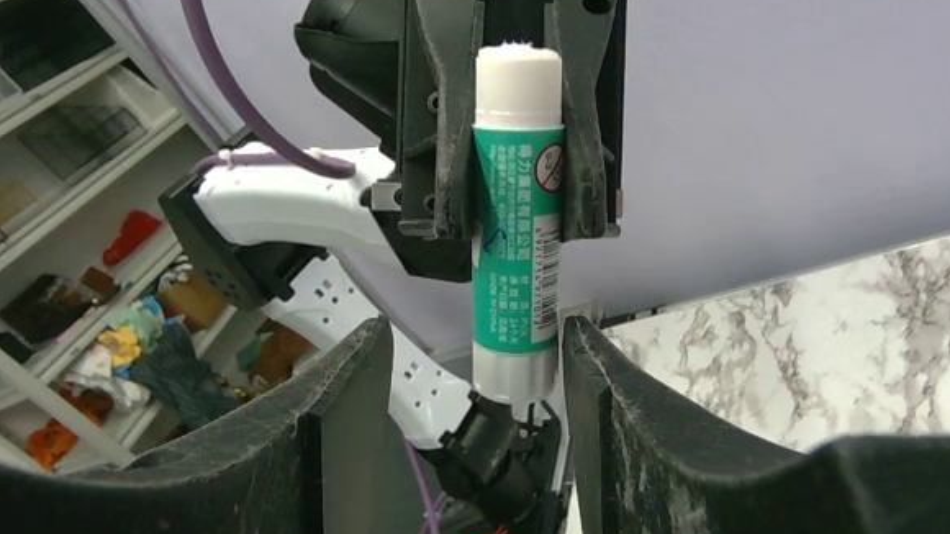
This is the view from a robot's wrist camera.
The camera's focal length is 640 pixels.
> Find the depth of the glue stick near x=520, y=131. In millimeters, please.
121 millimeters
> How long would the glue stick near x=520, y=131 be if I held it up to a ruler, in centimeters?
7.5 centimeters
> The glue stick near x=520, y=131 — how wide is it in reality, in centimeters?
1.7 centimeters
